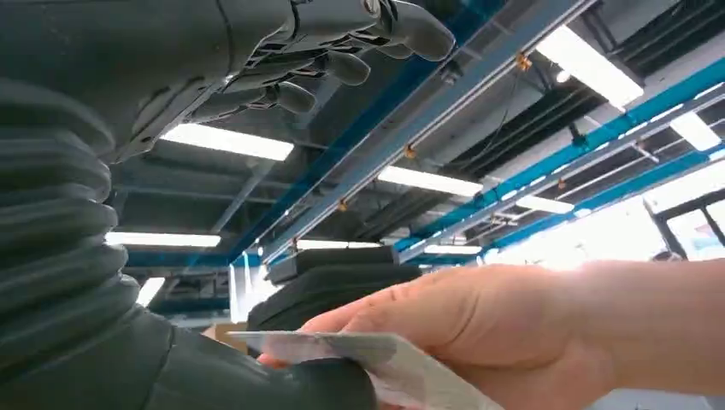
Please report the distance between the lens and the surface at [295, 311]. Measure in cm.
About 53.7 cm.
